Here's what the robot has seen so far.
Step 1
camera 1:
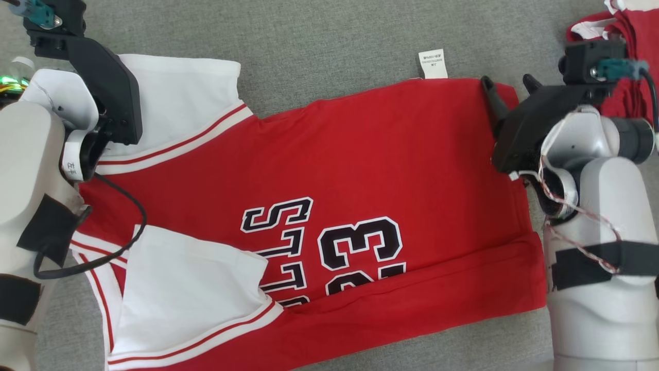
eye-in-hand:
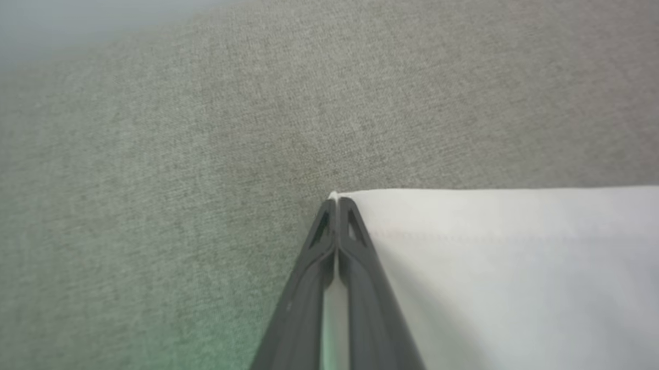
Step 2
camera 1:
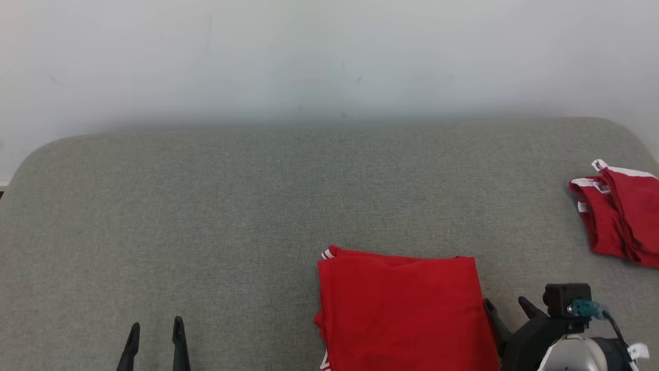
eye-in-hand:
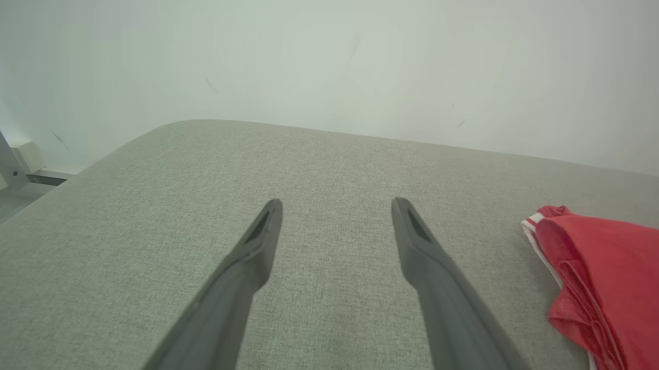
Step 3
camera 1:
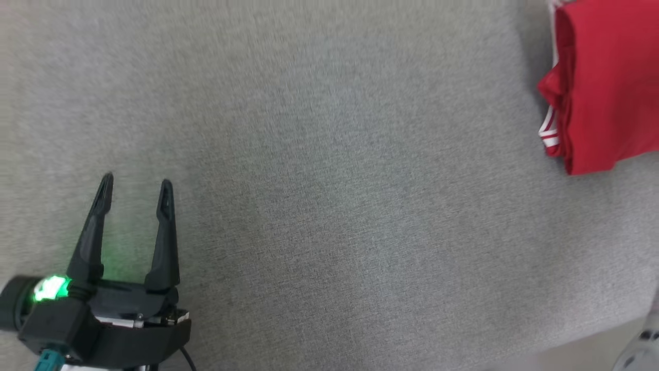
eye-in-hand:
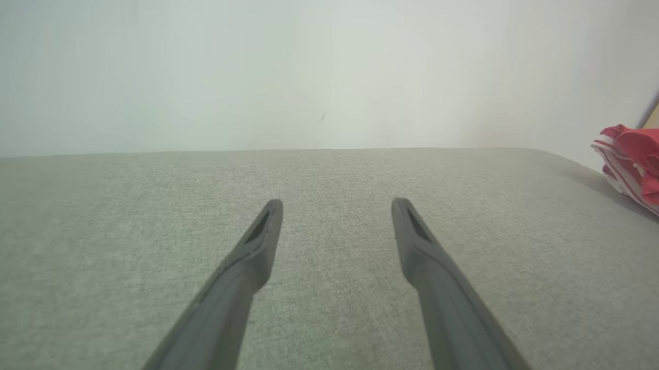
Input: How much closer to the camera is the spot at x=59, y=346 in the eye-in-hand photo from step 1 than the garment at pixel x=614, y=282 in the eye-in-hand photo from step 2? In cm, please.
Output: 9.7 cm
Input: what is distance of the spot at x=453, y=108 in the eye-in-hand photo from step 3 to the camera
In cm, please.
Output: 59.7 cm
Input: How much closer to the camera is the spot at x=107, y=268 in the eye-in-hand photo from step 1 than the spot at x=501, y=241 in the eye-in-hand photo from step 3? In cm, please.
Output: 10.9 cm
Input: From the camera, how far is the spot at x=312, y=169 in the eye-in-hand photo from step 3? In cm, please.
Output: 26.1 cm
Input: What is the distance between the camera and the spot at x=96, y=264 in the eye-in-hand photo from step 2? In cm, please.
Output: 20.2 cm
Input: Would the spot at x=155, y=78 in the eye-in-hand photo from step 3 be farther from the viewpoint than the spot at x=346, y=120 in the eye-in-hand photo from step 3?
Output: no
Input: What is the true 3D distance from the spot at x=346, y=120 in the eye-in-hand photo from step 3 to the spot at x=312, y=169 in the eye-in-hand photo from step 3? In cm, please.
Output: 28.5 cm
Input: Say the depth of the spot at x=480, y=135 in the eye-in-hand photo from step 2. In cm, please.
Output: 63.2 cm
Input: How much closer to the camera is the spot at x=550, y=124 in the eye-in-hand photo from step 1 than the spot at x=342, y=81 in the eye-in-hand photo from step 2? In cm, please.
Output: 50.2 cm
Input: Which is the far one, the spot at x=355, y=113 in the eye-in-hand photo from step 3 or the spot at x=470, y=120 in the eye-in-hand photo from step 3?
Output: the spot at x=470, y=120 in the eye-in-hand photo from step 3
